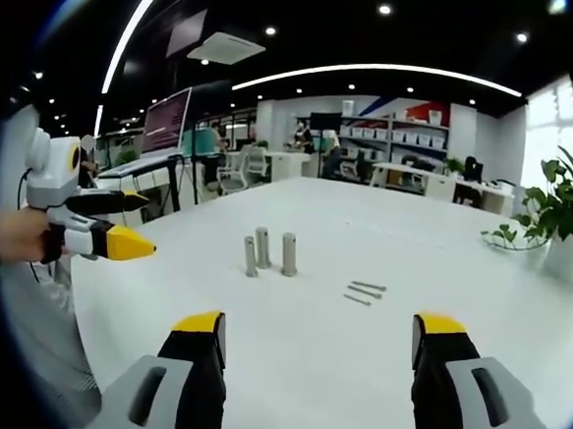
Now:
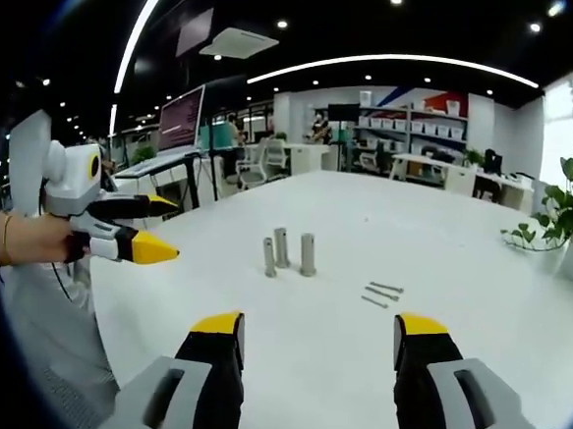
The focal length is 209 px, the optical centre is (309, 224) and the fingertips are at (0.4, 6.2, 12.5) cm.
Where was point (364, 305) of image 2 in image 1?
[347, 303]
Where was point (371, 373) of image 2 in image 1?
[356, 371]
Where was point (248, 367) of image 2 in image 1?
[230, 367]
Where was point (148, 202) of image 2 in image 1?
[123, 196]
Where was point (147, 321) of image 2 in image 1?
[125, 322]
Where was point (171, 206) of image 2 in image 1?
[144, 201]
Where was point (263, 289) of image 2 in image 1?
[244, 288]
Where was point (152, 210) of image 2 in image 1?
[127, 204]
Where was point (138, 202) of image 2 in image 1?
[113, 197]
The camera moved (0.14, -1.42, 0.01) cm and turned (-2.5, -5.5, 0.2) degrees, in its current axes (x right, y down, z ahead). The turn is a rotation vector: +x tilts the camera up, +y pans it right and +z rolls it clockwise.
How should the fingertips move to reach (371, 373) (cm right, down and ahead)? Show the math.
Same point in image 1: (356, 371)
Lens distortion: too large to triangulate
Depth ≈ 16.4 cm
Right of the camera ≈ 6.2 cm
Down from the camera ≈ 15.1 cm
Offset = (right, down, depth) − fingertips = (6.2, 15.1, 16.4) − (0.4, 6.2, 12.5) = (5.8, 8.9, 3.9) cm
Would the fingertips close on that exact spot? no
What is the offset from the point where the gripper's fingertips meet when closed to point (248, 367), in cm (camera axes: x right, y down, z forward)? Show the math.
Same point in image 1: (230, 367)
Lens distortion: large, but it has little effect on this depth
Corrected for the turn = (230, 367) rotated by (2.5, 5.5, -0.2) degrees = (254, 350)
Parallax in y = 350 − 367 = -17 px
Pixels from centre = 350 − 224 = 126 px
Depth = (focal length × move down − pixels from centre × move ahead) / parallax = (209 × (-1.42) − 126 × 0.01) / (-17) = (-296.78 − 1.26) / (-17) = -298.04 / (-17) = 17.5 cm
Right of the camera ≈ -6.5 cm
Down from the camera ≈ 15.2 cm
Offset = (right, down, depth) − fingertips = (-6.5, 15.2, 17.5) − (0.4, 6.2, 12.5) = (-6.9, 9.0, 5.0) cm
Would the fingertips close on that exact spot? no
